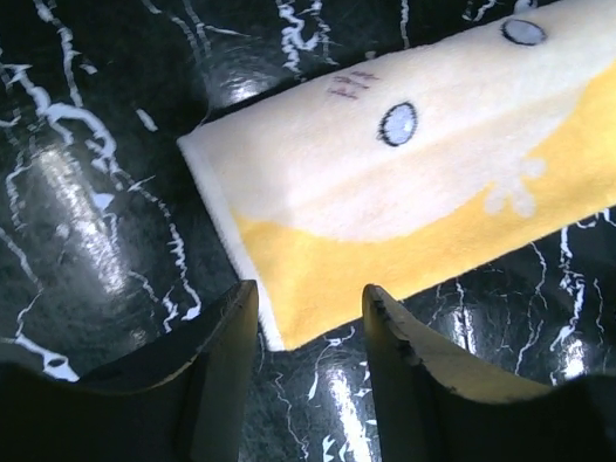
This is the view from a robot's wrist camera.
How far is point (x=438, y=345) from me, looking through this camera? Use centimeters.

9cm

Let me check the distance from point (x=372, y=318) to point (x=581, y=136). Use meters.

0.17m

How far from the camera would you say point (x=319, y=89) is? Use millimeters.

184mm

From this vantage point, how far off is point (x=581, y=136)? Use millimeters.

230mm

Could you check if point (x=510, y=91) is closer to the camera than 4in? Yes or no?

no

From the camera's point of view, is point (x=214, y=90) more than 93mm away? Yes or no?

yes

